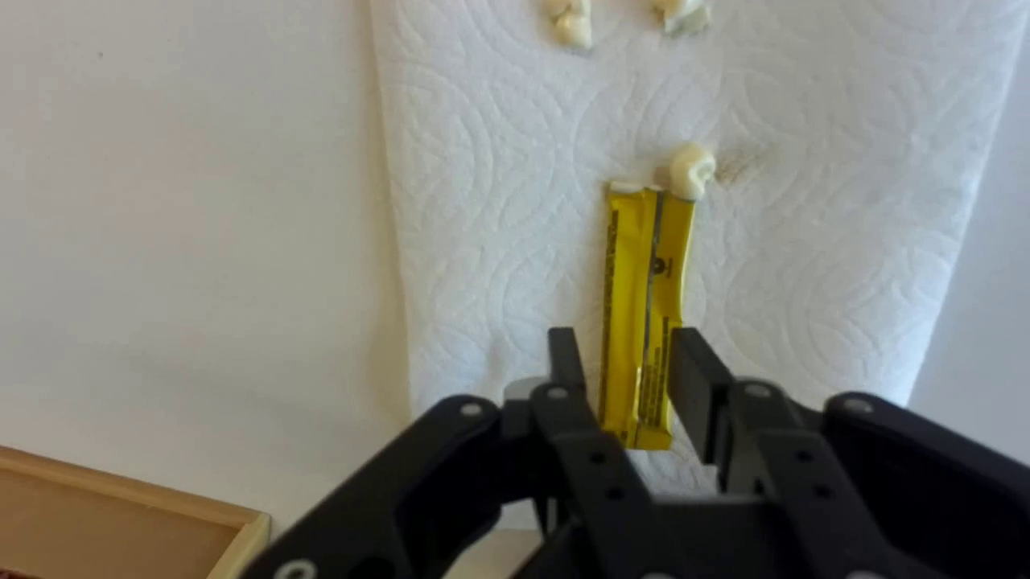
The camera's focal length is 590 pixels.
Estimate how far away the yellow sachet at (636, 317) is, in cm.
19.9
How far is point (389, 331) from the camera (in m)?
0.219
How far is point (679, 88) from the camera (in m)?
0.178
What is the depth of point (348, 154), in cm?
19.6
